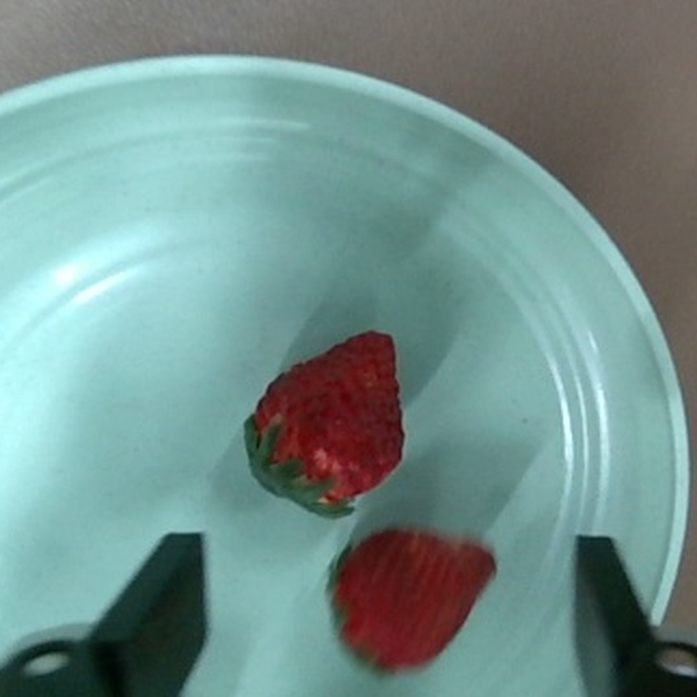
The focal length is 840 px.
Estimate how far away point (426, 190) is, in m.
0.176
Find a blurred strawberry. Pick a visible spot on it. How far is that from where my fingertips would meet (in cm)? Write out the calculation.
Where the fingertips would meet: pixel (390, 569), depth ≈ 16.4 cm
Blurred strawberry: pixel (411, 594), depth ≈ 18.6 cm
Ahead = object depth - fingertip depth = 18.6 - 16.4 = 2.2 cm
Right of the fingertips ≈ 0.3 cm
Down from the fingertips ≈ 1.4 cm
Straight-line distance = sqrt(ahead^2 + right^2 + down^2) = sqrt(2.2^2 + 0.3^2 + 1.4^2) = 2.6 cm
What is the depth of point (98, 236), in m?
0.170
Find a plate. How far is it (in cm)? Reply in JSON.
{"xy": [5, 268], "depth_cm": 16.7}
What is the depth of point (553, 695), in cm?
20.3
